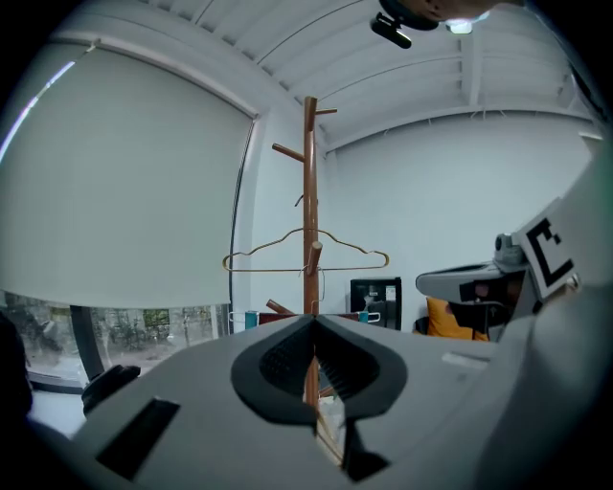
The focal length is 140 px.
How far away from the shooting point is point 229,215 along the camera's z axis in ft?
2.950

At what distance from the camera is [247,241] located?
0.812m

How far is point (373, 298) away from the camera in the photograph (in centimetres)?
98.7

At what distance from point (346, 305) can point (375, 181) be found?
1.407 metres

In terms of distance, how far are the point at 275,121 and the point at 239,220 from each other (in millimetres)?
941

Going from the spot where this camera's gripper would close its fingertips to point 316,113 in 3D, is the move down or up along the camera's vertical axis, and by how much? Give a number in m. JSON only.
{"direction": "up", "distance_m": 0.483}

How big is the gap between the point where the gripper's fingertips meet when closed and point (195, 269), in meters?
0.876

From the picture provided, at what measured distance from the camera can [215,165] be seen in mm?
825

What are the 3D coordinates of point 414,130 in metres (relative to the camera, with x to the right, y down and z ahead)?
(1.237, -1.331, 1.178)

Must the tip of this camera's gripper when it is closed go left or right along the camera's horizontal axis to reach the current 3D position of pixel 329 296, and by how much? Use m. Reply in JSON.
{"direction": "right", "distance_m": 0.224}

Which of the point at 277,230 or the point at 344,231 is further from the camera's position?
the point at 344,231

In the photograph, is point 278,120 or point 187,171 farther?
point 278,120

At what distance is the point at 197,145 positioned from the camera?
709 millimetres

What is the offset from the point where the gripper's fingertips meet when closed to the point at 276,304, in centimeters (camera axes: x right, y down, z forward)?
(-7.2, 7.0, 17.2)

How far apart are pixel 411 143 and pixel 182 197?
213.9 cm

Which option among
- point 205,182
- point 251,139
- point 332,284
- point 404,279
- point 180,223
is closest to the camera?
point 180,223

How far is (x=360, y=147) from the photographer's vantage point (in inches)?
61.94

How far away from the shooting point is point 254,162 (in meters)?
0.921

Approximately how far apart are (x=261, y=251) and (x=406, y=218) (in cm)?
132.4

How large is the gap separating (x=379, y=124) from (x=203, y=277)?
2236 mm

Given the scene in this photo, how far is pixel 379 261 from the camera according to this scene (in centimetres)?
133.9

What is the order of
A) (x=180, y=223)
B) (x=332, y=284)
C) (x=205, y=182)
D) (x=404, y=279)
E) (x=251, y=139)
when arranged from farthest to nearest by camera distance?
(x=332, y=284), (x=404, y=279), (x=251, y=139), (x=205, y=182), (x=180, y=223)

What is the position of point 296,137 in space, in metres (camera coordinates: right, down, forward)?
(-0.109, -1.077, 1.242)

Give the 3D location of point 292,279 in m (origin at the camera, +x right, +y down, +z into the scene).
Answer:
(-0.106, 0.250, 1.012)

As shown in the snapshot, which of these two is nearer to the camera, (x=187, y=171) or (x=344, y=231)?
(x=187, y=171)

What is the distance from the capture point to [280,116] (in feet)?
3.497

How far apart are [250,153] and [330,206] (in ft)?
3.411
